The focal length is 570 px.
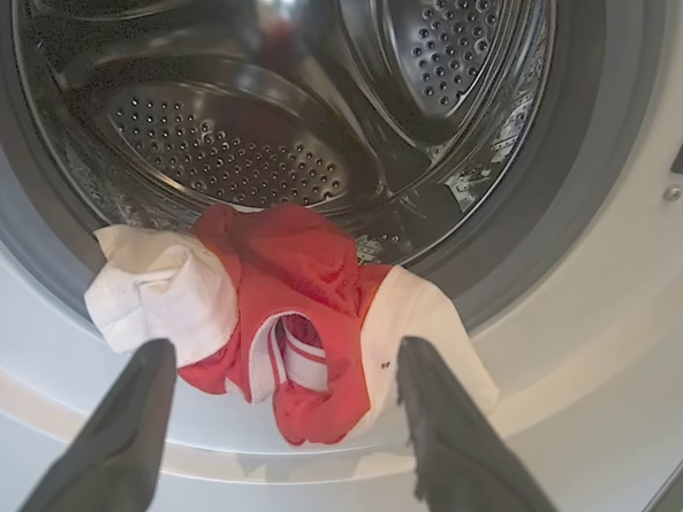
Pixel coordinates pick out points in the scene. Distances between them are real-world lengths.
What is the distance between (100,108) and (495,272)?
0.475 metres

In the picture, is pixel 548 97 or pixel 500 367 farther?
pixel 500 367

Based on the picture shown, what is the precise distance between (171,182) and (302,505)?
404 mm

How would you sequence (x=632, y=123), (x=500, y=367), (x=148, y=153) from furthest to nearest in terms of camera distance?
(x=148, y=153) → (x=500, y=367) → (x=632, y=123)

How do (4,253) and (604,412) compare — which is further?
(604,412)

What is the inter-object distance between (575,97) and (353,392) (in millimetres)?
181

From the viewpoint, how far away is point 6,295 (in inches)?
11.94

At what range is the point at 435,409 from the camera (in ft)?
0.275

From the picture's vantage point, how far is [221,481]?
0.379 m

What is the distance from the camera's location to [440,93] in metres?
0.627

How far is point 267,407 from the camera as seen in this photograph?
37.2 cm

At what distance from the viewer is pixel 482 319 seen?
1.127ft

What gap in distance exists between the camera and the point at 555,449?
388mm

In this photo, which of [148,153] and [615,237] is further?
[148,153]

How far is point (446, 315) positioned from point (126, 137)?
45.2 centimetres

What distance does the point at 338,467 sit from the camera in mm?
391

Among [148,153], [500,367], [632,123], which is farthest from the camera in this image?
[148,153]

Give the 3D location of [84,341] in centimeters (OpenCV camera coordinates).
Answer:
(-15.3, 5.1, 32.5)

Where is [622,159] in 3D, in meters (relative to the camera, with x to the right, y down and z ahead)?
(0.140, -0.048, 0.295)

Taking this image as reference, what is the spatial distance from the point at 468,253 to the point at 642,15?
14.5cm

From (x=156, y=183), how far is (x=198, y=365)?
1.278 feet

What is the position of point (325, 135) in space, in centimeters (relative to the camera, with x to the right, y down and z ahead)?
(-2.0, -13.5, 64.9)

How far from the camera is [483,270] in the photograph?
0.333 metres
